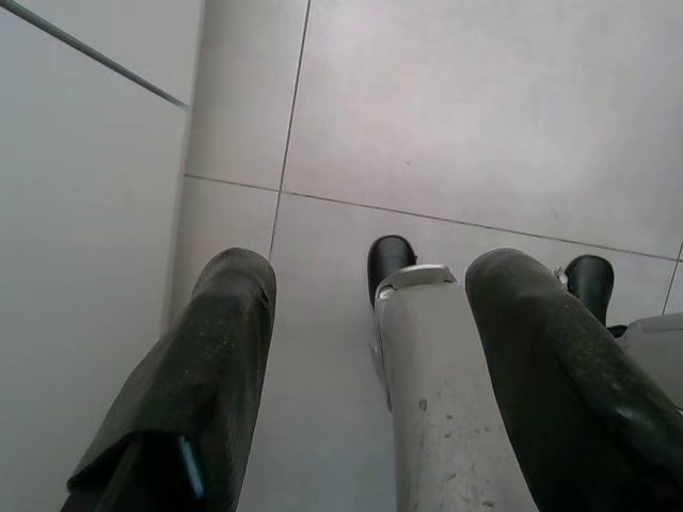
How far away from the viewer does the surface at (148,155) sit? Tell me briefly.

Around 44.8 cm.

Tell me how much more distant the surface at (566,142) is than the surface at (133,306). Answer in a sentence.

That's about 10.9 cm.

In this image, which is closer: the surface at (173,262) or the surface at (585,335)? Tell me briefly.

The surface at (585,335), it seems.

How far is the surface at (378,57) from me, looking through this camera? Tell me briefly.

Roughly 58.5 cm.

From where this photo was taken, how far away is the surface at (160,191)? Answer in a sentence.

I'd estimate 49.8 cm.

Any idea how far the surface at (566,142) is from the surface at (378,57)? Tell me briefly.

About 28.2 cm.

